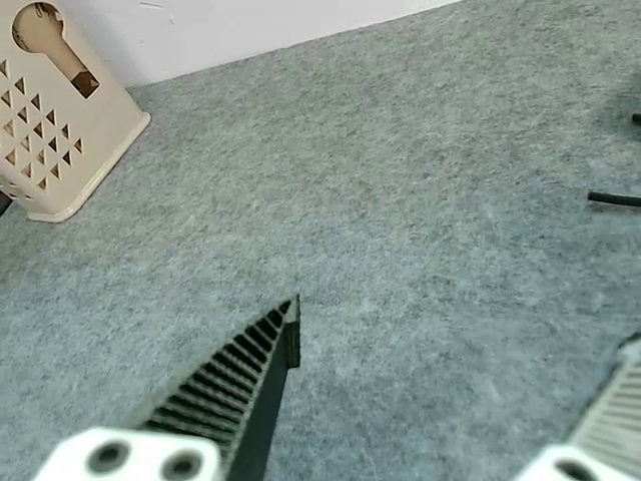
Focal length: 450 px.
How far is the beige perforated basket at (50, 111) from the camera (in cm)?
37.3
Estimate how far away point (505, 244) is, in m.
0.213
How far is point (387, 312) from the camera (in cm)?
21.3
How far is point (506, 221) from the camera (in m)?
0.220
